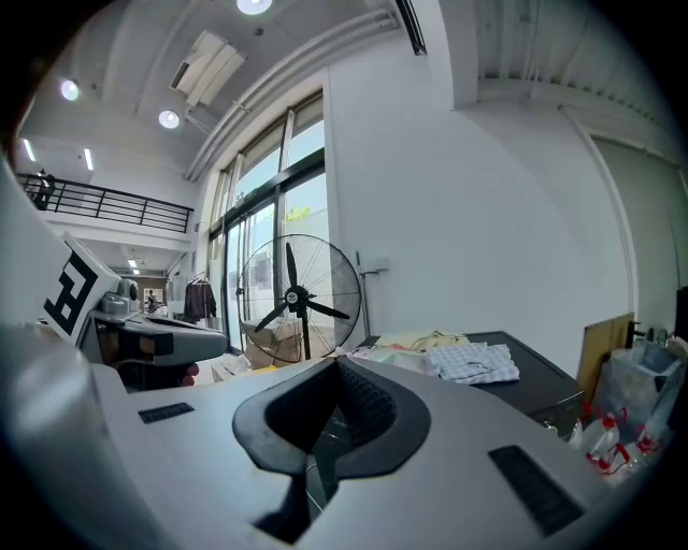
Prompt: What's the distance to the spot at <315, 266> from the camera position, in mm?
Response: 1010

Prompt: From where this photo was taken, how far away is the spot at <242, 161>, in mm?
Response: 2757

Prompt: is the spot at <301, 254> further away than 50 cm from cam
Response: Yep

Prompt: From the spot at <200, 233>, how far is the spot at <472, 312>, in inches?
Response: 179.4

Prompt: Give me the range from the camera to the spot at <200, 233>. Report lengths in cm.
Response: 289.9

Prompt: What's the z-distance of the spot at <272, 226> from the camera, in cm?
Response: 200.1

